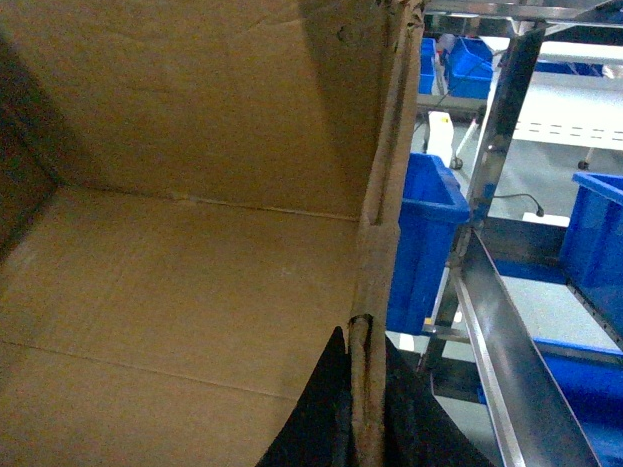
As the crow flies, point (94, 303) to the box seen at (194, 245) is 8.0 centimeters.
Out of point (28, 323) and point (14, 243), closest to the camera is point (28, 323).
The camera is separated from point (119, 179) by 33.7 centimeters.
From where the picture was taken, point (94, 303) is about 28.7 centimeters away.
